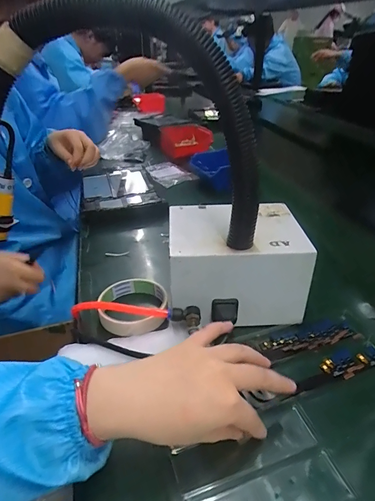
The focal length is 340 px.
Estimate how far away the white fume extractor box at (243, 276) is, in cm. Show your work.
Edges: (169, 257), (317, 257)
Actual span ≈ 18.6 cm
Apparent span = 317 − 169 = 148 px
Depth = focal length × actual span ÷ apparent span = 340 × 18.6 ÷ 148 = 42.7 cm
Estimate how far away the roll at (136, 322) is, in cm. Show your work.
Edges: (98, 300), (167, 300)
Actual span ≈ 8.7 cm
Apparent span = 167 − 98 = 69 px
Depth = focal length × actual span ÷ apparent span = 340 × 8.7 ÷ 69 = 42.9 cm
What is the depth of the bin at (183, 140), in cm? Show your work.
Edges: (159, 144), (213, 139)
Actual span ≈ 16.6 cm
Apparent span = √((213 − 159)² + (144 − 139)²) = 54 px
Depth = focal length × actual span ÷ apparent span = 340 × 16.6 ÷ 54 = 104.5 cm
